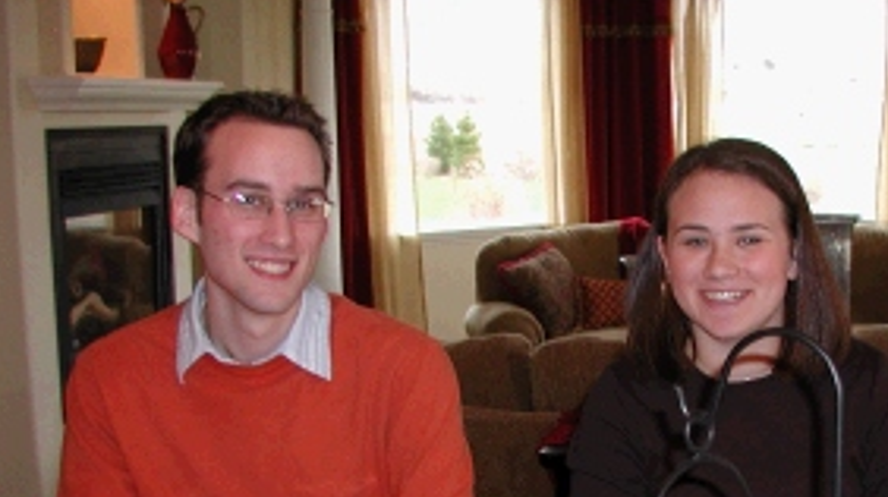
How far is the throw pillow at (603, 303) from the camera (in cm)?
760.2
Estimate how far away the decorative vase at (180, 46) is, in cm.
571.5
